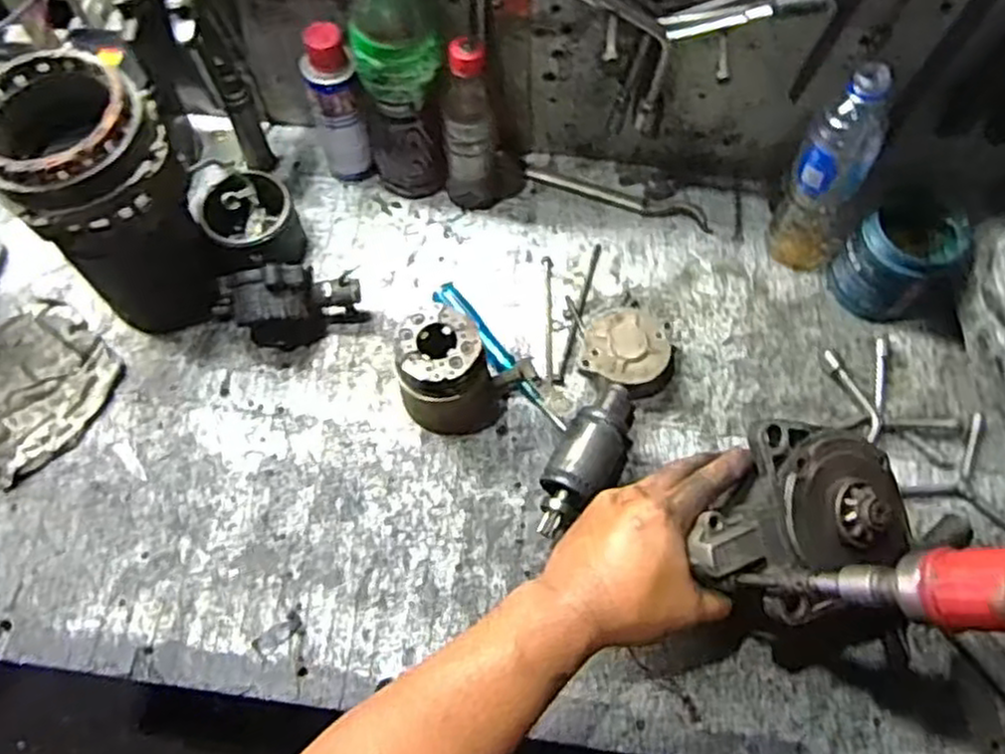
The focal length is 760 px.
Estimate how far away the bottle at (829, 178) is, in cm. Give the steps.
Edges: (878, 62), (788, 267)
True size ~ 20.6 cm
Size in the image = sqrt((878 - 788)**2 + (267 - 62)**2) = 224 px
Depth = focal length * true size / size in the image = 760 * 20.6 / 224 = 69.9 cm
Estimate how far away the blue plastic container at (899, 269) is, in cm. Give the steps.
Edges: (828, 266), (968, 265)
True size ~ 13.4 cm
Size in the image = sqrt((968 - 828)**2 + (266 - 265)**2) = 140 px
Depth = focal length * true size / size in the image = 760 * 13.4 / 140 = 72.7 cm
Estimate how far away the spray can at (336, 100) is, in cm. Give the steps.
Edges: (314, 21), (357, 181)
True size ~ 16.3 cm
Size in the image = sqrt((357 - 314)**2 + (181 - 21)**2) = 166 px
Depth = focal length * true size / size in the image = 760 * 16.3 / 166 = 74.6 cm
